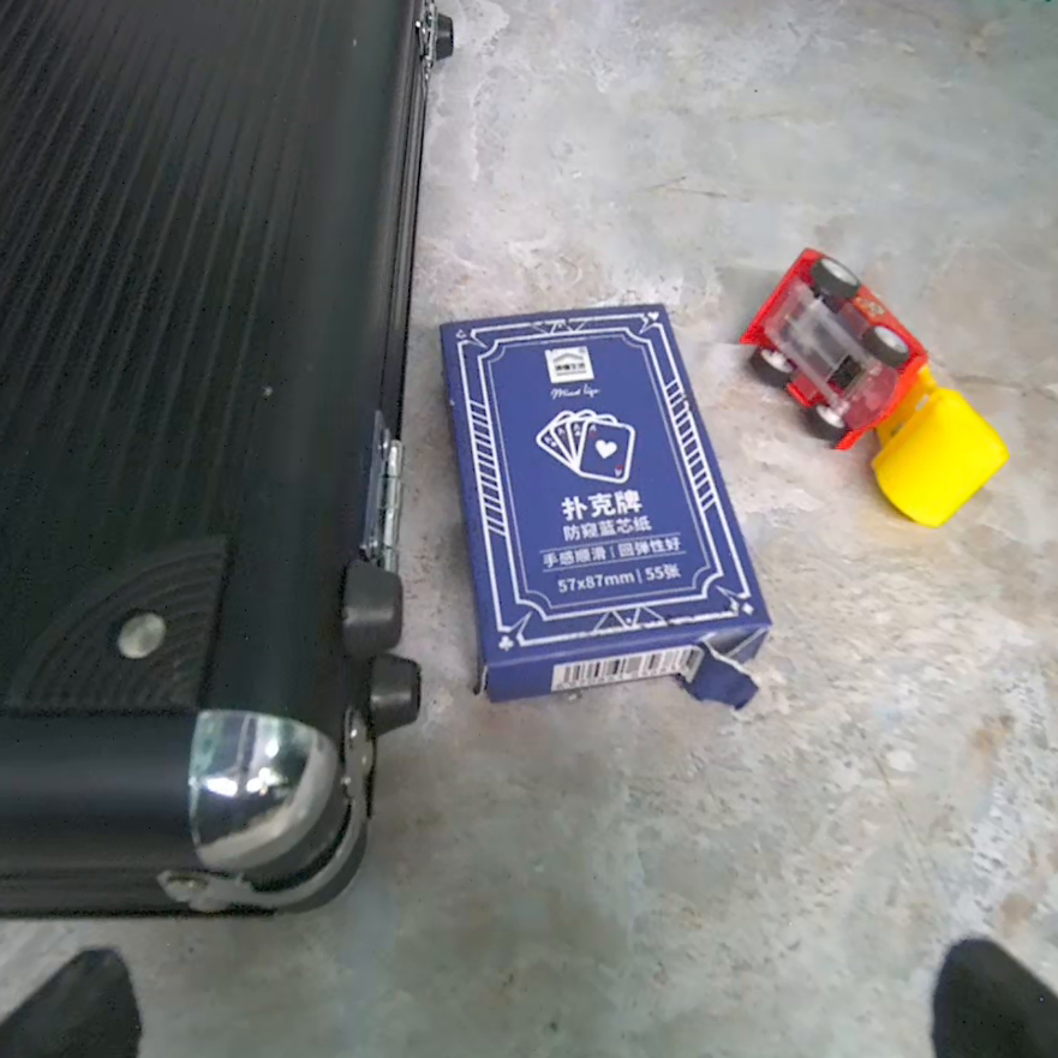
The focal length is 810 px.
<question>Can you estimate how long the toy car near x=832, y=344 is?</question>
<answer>approx. 4.2 centimeters</answer>
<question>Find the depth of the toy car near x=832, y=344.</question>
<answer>approx. 20.5 centimeters</answer>
